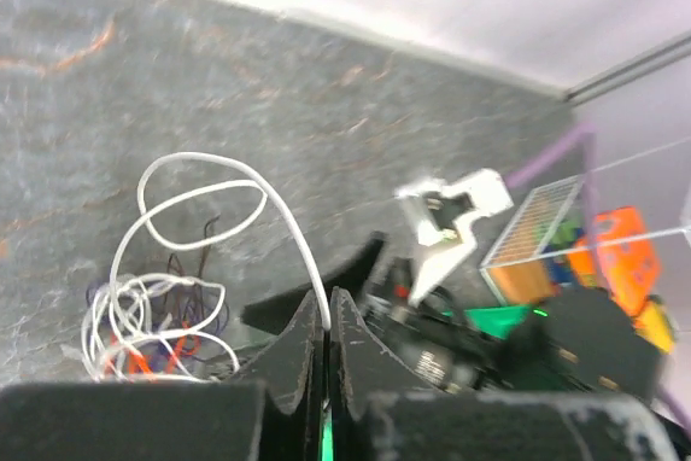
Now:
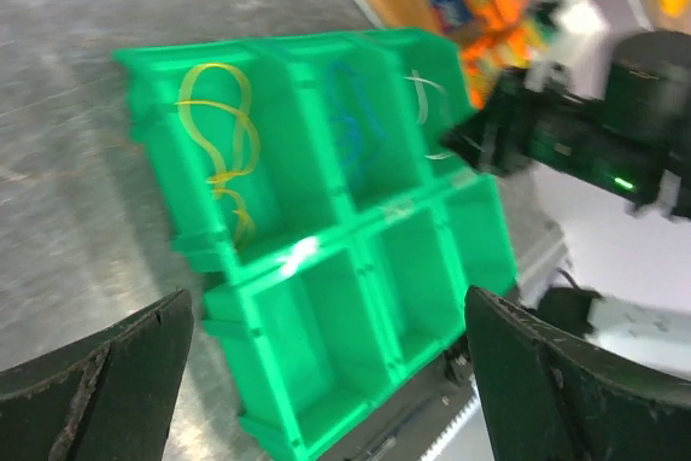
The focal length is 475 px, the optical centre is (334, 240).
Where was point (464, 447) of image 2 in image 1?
out of view
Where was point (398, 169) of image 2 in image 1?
hidden
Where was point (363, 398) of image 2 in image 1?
out of view
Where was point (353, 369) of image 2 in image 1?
out of view
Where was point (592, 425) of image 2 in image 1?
on the gripper
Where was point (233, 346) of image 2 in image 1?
out of view
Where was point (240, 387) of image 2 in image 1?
out of view
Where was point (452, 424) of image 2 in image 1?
out of view
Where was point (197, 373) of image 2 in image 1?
out of view
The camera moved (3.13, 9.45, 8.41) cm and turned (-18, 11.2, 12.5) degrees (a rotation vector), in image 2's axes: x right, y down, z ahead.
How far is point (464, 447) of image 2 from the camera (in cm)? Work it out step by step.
Match in image 1: out of view, so can't triangulate
Depth by eye ~ 60.3 cm
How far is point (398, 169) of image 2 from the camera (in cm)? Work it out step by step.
Match in image 1: hidden, so can't triangulate
Depth by eye ~ 47.9 cm
